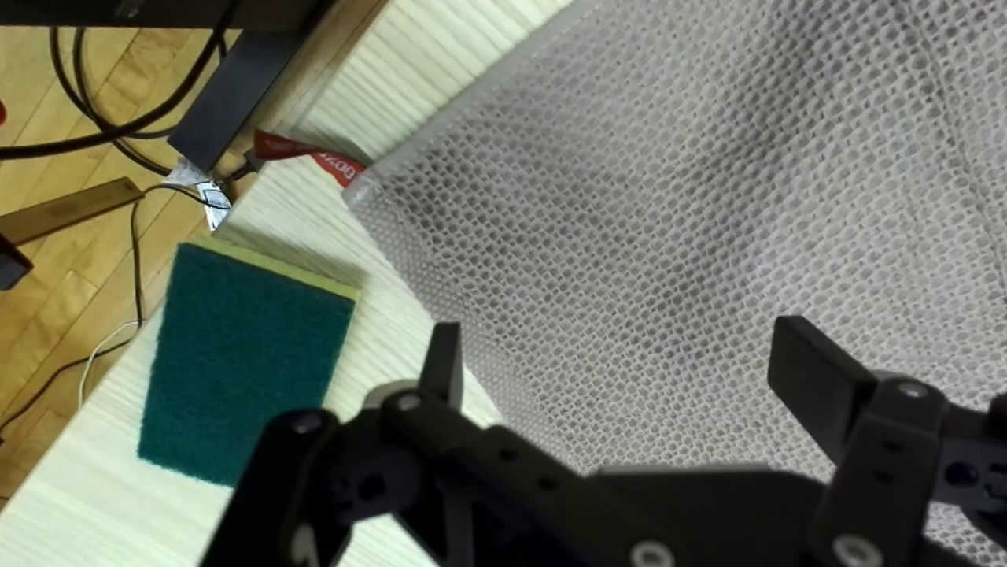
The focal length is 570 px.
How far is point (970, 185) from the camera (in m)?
0.204
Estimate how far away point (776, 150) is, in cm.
21.2
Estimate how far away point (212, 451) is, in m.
0.255
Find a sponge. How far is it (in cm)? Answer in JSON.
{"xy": [256, 313], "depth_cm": 22.9}
